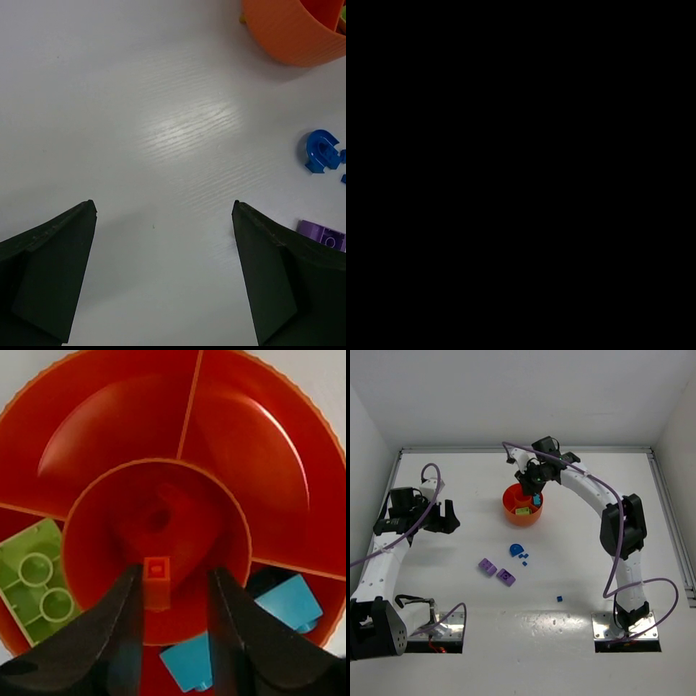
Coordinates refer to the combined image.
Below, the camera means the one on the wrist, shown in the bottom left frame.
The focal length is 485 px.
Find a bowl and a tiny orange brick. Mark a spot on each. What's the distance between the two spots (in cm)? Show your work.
Bowl: at (150, 388), depth ≈ 23.4 cm
Tiny orange brick: at (158, 580), depth ≈ 14.1 cm
Difference in the image plane ≈ 7.9 cm
Depth difference = 23.4 - 14.1 = 9.3 cm
Straight-line distance = sqrt(difference in the image plane^2 + depth difference^2) = sqrt(7.9^2 + 9.3^2) = 12.2 cm
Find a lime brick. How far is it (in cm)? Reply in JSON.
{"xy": [34, 577], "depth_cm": 18.7}
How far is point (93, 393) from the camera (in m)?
0.234
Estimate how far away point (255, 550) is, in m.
0.187
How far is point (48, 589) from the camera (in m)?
0.188
